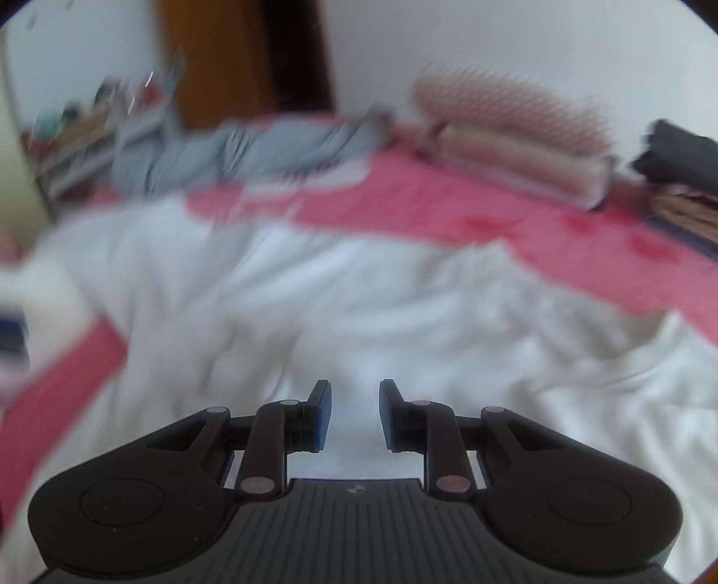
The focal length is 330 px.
**Estimate the distance between the camera and the point at <442, 234>. I need it in centimeters. Just the number.**
31.4

**Is the point at <197, 549> nearer the camera than the point at <247, 232>, or is it the reverse?**
point at <197, 549>

**how about the point at <553, 382>, is it farther than 10 cm from the camera**
yes

**What's the distance between the point at <96, 378> and the point at <247, 232> (centimeters)? Just the number.**
21.0

**Estimate how far from the lens the point at <625, 251> is. I need it in centimeters. Just the number.**
26.8

**Which lies at the greater depth: the point at <508, 190> or the point at <96, 378>?**
point at <508, 190>

**Next, the distance between the point at <197, 549> and the point at <442, 234>. I need it in centimeters. Just the number.**
31.6

**Quick check: how far is the point at <625, 251> from the point at <508, 190> (centimeters)? Just the number.**
17.0

